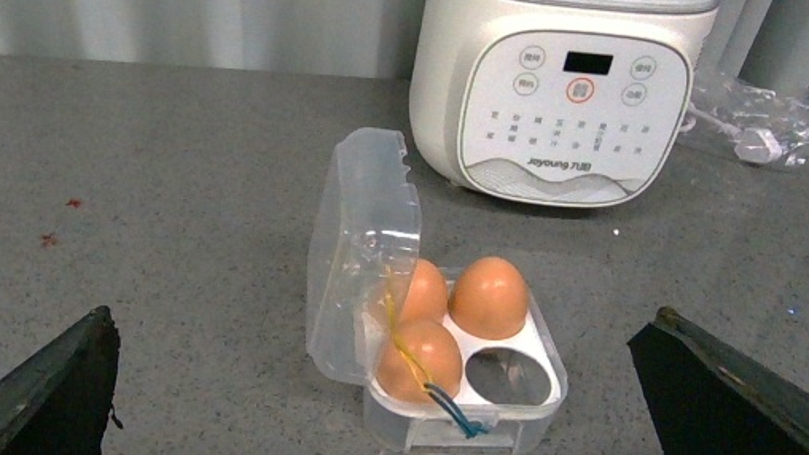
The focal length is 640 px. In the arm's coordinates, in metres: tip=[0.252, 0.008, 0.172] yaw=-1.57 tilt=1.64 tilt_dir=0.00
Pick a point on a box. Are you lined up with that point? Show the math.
Box: pixel (511, 417)
Going straight down, the gripper lands: below the image
Offset right in the image ≈ 0.089 m
Offset up in the image ≈ 0.143 m
Image right, in the arm's axes = (cos(yaw), sin(yaw)) = (cos(-1.57), sin(-1.57)) = (0.001, -1.000)
Image up, in the arm's axes = (-sin(yaw), cos(yaw)) = (1.000, 0.001)
Move = offset right × image right + offset up × image up = 0.089 × (0.001, -1.000) + 0.143 × (1.000, 0.001) = (0.143, -0.089) m
Target = tip + move = (0.252, 0.008) + (0.143, -0.089) = (0.395, -0.081) m
Length of the move = √(0.143² + (-0.089)²) = 0.168 m
Lined up (within 0.02 m)? 0.168 ≥ 0.02, so no
